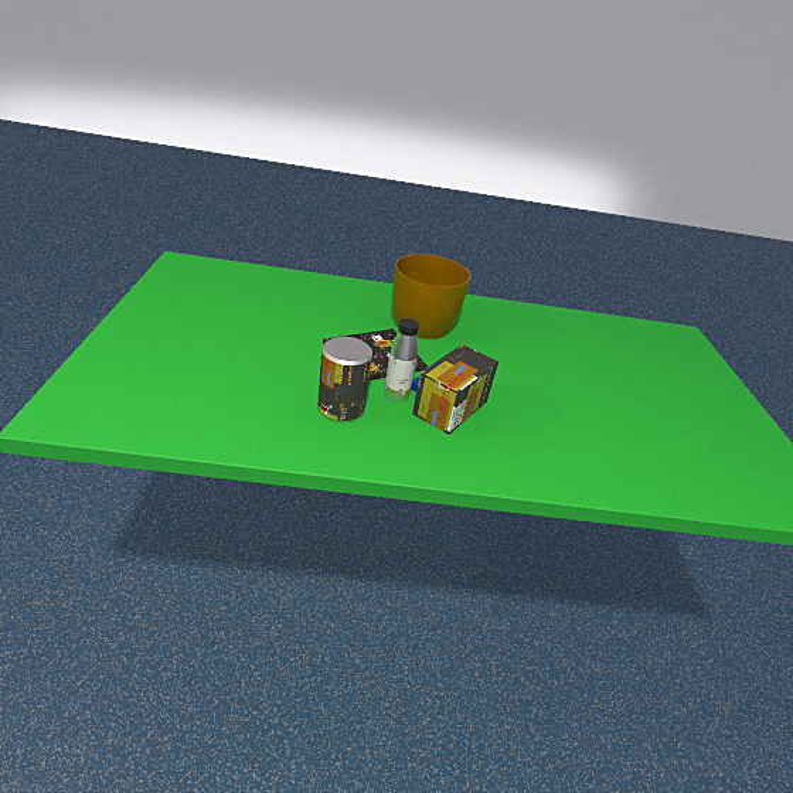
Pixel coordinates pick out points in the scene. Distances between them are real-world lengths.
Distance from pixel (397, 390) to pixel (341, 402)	11 cm
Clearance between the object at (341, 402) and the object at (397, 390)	4 cm
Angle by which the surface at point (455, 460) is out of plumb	90°
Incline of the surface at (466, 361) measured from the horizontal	0°
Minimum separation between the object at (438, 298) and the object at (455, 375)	13 cm
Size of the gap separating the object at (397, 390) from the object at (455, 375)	3 cm
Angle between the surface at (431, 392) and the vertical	0°
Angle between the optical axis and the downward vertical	54°
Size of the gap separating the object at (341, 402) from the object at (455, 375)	8 cm
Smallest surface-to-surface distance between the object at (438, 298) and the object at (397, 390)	16 cm
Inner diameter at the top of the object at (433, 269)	14 cm
